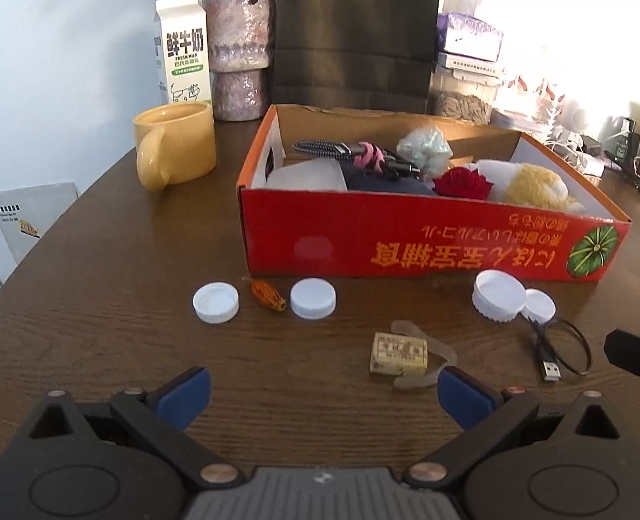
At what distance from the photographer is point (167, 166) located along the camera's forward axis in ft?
1.171

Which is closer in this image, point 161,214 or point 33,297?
point 33,297

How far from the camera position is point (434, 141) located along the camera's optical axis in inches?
14.22

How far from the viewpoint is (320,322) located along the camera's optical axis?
223mm

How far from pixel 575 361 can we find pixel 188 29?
2.014ft

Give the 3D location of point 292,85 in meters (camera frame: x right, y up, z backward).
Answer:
(-0.046, 0.290, -0.539)

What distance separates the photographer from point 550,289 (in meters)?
0.256

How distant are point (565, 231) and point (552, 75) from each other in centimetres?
55.2

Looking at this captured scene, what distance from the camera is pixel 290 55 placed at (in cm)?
50.9

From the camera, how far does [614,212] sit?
0.245 meters

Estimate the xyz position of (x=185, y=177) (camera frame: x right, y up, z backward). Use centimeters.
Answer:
(-15.2, 9.5, -37.9)

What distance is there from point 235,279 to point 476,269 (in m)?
0.181

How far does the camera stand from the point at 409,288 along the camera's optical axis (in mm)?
250

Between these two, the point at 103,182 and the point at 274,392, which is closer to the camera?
the point at 274,392

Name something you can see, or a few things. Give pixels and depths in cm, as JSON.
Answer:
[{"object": "red cardboard box", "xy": [423, 245], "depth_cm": 23.7}, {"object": "wooden table", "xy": [103, 269], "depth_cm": 25.8}, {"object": "milk carton", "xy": [183, 52], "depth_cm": 44.9}, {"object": "yellow mug", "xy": [174, 150], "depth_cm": 35.0}, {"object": "orange wrapped candy", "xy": [270, 294], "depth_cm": 22.9}, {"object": "small wrapped block", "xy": [399, 355], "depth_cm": 18.9}]

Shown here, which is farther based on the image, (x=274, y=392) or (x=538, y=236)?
(x=538, y=236)

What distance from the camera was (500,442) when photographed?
0.065 metres

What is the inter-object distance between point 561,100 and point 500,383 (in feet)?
2.218
